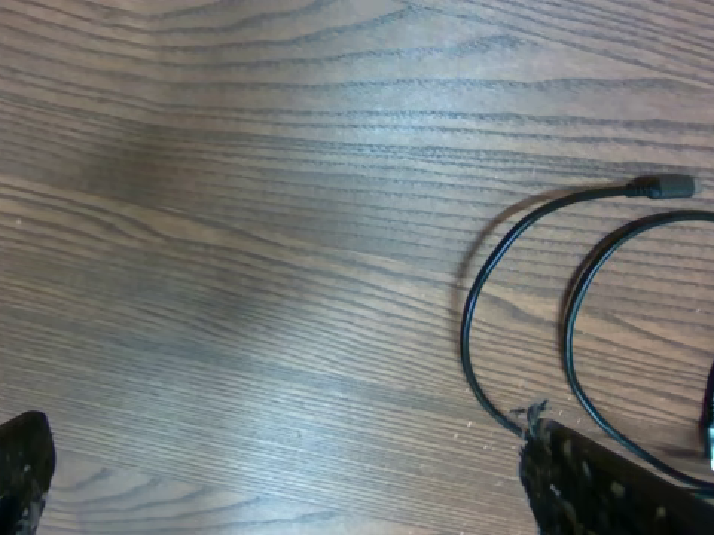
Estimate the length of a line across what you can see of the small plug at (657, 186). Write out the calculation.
Actual size ≈ 3.4 cm
Edge pixels: (626, 186), (695, 186)
Size in pixels = 695 − 626 = 69 px
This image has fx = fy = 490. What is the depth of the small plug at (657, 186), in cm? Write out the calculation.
Distance from the camera = focal length × actual size ÷ size in pixels = 490 × 3.4 ÷ 69 = 24.1 cm
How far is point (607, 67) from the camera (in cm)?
23.2
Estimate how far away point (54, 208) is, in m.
0.248
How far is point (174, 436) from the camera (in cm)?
28.6
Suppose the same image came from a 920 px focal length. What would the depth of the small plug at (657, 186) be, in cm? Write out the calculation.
Distance from the camera = focal length × actual size ÷ size in pixels = 920 × 3.4 ÷ 69 = 45.3 cm
